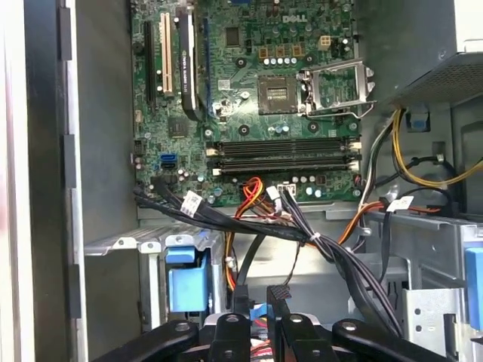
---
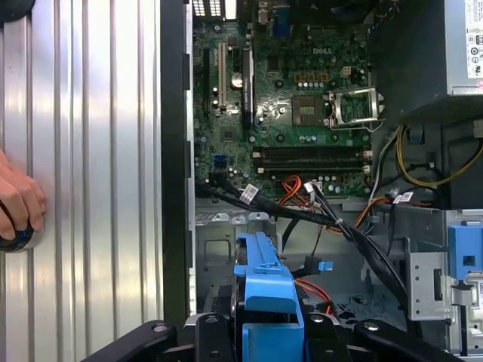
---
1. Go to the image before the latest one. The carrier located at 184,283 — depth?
approx. 18.4 centimeters
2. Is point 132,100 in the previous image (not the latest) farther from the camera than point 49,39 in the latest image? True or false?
false
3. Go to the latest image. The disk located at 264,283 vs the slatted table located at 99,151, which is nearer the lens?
the disk
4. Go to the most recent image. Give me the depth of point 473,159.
approx. 36.4 centimeters
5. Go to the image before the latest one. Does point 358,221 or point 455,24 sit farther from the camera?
point 358,221
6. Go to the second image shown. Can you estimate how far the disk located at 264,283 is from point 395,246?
approx. 36.9 centimeters
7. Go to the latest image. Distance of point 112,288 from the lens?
approx. 42.4 centimeters
